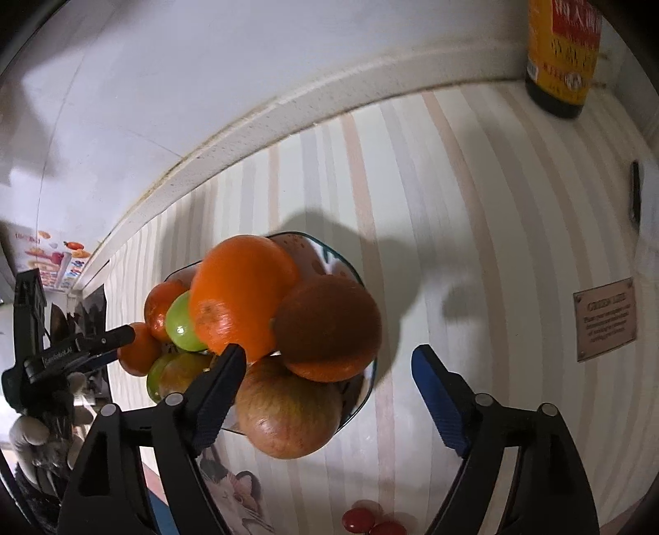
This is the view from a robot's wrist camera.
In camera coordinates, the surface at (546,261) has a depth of 12 cm.
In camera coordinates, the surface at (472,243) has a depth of 15 cm.
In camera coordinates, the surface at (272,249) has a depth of 15 cm.
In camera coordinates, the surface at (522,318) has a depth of 13 cm.
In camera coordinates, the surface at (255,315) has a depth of 13 cm.
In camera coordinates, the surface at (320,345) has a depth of 11 cm.
